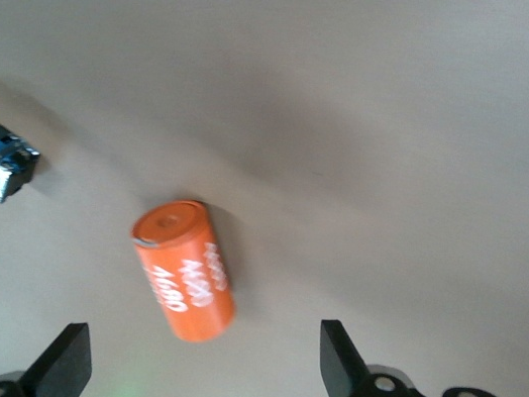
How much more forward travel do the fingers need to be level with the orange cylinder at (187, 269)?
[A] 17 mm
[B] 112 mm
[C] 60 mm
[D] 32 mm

C

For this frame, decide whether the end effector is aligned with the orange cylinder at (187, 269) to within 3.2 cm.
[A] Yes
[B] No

A

